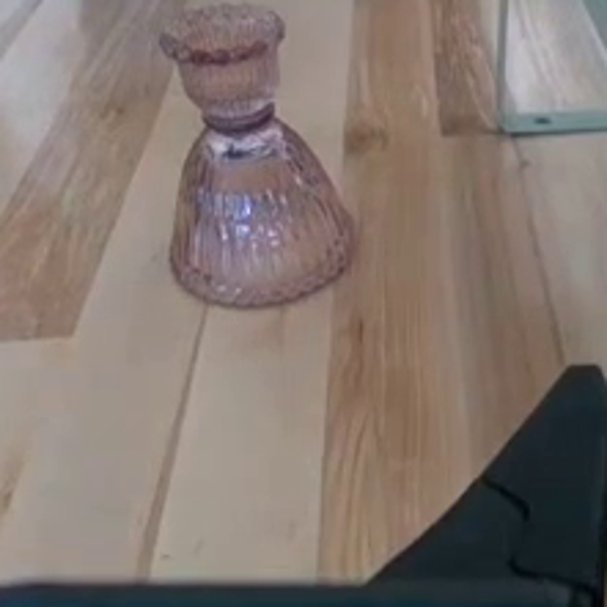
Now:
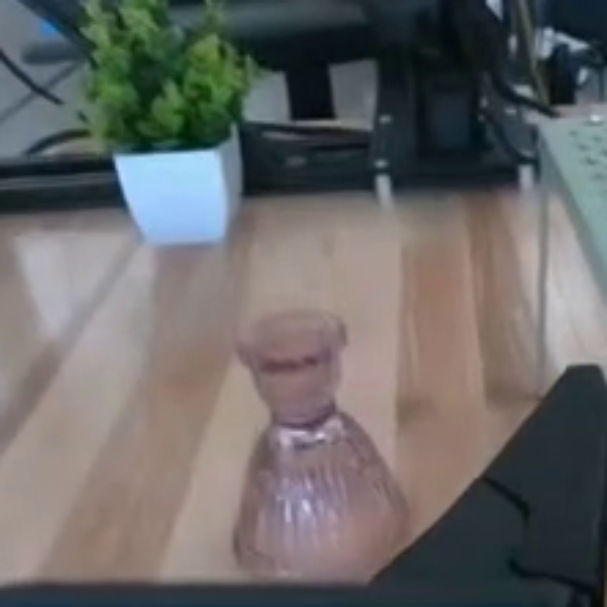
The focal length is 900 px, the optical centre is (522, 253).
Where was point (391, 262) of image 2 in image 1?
out of view
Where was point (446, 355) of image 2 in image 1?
[398, 88]
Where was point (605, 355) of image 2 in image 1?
[568, 93]
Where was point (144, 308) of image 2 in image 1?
[69, 34]
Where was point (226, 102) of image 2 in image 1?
out of view
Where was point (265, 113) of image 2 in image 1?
out of view
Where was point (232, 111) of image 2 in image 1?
out of view
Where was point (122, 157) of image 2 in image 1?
out of view
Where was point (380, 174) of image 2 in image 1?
out of view
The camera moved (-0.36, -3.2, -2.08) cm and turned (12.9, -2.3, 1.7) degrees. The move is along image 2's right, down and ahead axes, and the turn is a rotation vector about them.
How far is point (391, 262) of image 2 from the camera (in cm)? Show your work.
Match in image 1: out of view, so can't triangulate
Estimated depth ≈ 56.4 cm
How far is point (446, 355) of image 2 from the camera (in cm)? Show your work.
Match in image 1: (398, 88)
Lens distortion: small
Without the rotation = (398, 88) rotated by (-12.9, 2.3, -1.7) degrees = (435, 296)
Disparity in y = 296 - 355 = -59 px
Pixels from centre = 296 - 253 = 43 px
Depth = (focal length · move down - pixels from centre · move ahead) / disparity = (900 · (-3.2) - 43 · (-2.08)) / (-59) = (-2880 - (-89.44)) / (-59) = -2790.56 / (-59) = 47.3 cm
